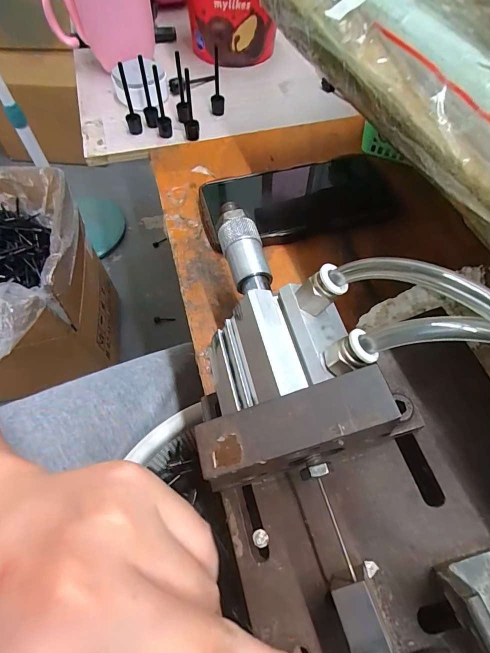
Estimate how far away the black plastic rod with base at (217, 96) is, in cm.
36.8
